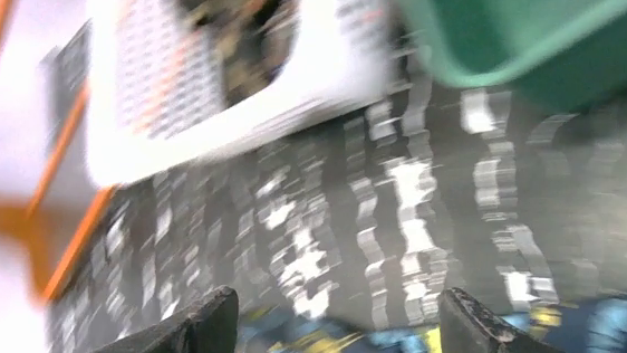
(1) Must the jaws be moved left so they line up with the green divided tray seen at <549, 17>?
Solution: no
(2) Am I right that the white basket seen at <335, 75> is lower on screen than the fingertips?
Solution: no
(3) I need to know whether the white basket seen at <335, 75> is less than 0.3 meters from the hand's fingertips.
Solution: yes
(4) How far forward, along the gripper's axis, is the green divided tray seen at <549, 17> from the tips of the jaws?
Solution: 15.9 centimeters
